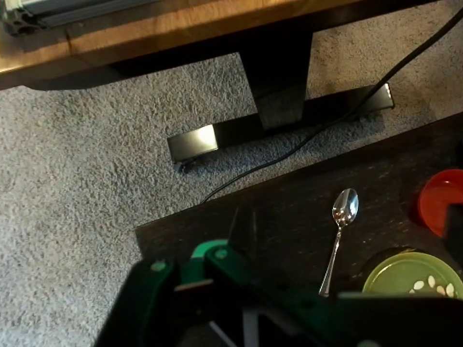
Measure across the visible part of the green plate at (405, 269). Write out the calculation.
Physical size ≈ 15.2 cm
Edges: (372, 272), (459, 277)
Size in the image = sqrt((459 - 372)^2 + (277 - 272)^2) = 87 px
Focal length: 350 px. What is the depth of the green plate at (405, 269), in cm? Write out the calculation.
Depth = focal length * physical size / size in the image = 350 * 15.2 / 87 = 61.1 cm
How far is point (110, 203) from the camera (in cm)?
107.9
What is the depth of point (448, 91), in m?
1.065
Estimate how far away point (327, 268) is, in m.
0.624
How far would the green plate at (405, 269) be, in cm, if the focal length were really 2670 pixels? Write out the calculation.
Depth = focal length * physical size / size in the image = 2670 * 15.2 / 87 = 466.5 cm
